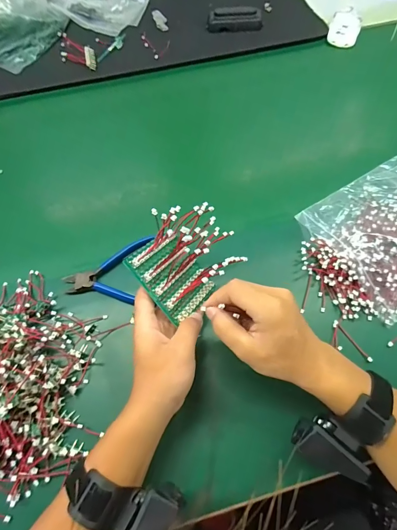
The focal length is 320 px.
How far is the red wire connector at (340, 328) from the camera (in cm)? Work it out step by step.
Edge pixels: (333, 321), (371, 362)
Physical size ≈ 6.4 cm
Apparent size = sqrt((371 - 333)^2 + (362 - 321)^2) = 56 px
Distance from the camera = focal length * physical size / apparent size = 320 * 6.4 / 56 = 36.6 cm
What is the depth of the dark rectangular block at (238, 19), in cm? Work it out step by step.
Edge pixels: (207, 20), (262, 18)
Physical size ≈ 10.9 cm
Apparent size = sqrt((262 - 207)^2 + (20 - 18)^2) = 55 px
Distance from the camera = focal length * physical size / apparent size = 320 * 10.9 / 55 = 63.4 cm
